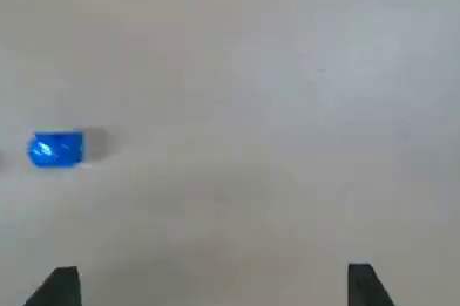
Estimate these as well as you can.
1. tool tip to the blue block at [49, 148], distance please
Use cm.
28.9
